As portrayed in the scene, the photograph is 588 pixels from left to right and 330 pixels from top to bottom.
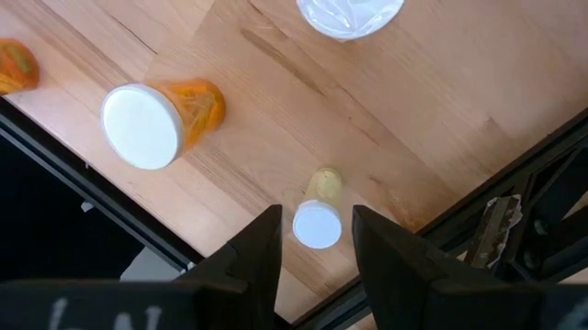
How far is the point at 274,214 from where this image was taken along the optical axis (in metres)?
0.093

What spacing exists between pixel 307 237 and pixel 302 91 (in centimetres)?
9.3

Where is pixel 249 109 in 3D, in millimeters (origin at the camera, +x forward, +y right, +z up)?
(203, -30, 39)

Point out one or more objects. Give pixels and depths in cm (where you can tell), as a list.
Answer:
- clear bottle [350, 16]
- wider orange bottle [154, 119]: 14.3 cm
- small yellowish bottle [318, 220]: 15.3 cm

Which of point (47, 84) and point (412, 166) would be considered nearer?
point (412, 166)

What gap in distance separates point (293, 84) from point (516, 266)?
0.156m

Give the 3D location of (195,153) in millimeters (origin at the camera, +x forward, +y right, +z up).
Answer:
(224, -74, 9)

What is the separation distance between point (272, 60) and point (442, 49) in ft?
0.332

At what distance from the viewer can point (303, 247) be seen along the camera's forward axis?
0.237 metres

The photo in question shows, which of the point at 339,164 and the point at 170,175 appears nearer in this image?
the point at 339,164

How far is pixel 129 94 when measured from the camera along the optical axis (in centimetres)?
14.0

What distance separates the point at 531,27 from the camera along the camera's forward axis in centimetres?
15.8

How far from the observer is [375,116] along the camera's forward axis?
191 mm

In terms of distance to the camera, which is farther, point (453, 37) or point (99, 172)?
point (99, 172)

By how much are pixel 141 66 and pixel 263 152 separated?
0.104 metres

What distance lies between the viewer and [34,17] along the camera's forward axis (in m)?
0.207

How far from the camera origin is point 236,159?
0.220m

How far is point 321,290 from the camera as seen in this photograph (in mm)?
251
